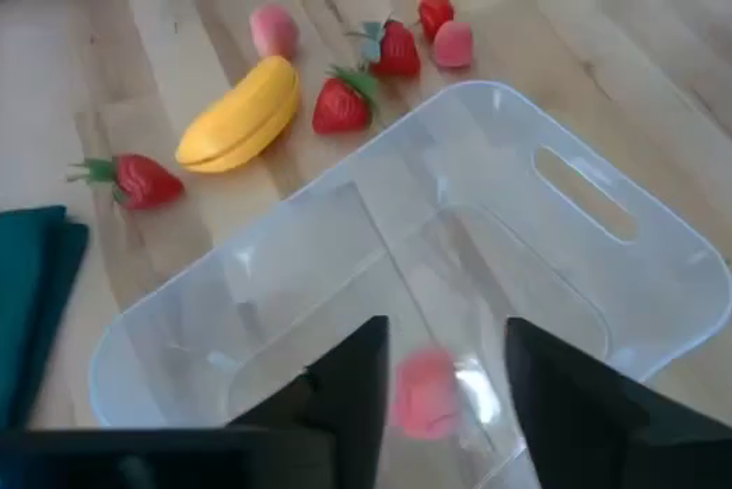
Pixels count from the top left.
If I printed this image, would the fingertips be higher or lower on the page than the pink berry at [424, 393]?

higher

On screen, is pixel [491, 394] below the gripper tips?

yes

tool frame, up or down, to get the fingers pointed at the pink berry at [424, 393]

down

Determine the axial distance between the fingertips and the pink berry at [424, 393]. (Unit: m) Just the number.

0.088

